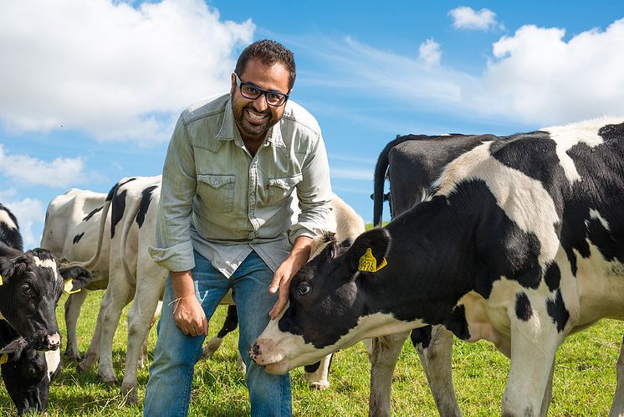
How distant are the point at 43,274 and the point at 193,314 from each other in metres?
3.65

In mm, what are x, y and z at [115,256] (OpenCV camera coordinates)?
(-2524, 619, 9195)

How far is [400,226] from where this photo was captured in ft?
15.5

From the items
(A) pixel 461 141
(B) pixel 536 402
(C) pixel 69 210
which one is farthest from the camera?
(C) pixel 69 210

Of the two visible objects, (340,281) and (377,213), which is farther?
(377,213)

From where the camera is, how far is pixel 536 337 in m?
4.32

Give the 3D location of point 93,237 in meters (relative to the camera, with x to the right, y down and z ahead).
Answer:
(-3.57, 0.47, 11.66)

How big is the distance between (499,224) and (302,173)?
1.32 meters

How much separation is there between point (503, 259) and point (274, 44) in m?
1.92

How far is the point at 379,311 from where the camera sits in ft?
15.3

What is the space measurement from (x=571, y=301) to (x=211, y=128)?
8.26 ft

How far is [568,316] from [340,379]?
4.27 m

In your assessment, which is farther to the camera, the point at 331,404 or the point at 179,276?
the point at 331,404

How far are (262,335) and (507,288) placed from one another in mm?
1569

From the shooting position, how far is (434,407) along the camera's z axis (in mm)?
7016

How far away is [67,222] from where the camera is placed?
12.9 metres

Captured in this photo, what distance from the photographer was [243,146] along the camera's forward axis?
4531mm

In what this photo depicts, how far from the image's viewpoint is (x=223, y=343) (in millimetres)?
11047

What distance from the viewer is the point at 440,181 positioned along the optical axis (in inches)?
193

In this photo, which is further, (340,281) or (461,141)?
(461,141)

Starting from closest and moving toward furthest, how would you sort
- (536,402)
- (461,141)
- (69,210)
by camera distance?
(536,402) < (461,141) < (69,210)

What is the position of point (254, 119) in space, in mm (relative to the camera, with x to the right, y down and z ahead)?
(-347, -539, 4324)

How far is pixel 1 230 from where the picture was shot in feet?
28.9
